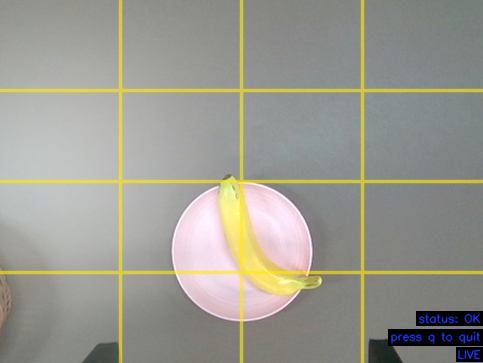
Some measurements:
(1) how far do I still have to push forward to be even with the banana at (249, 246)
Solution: 15.9 inches
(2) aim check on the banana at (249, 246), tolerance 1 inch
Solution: no
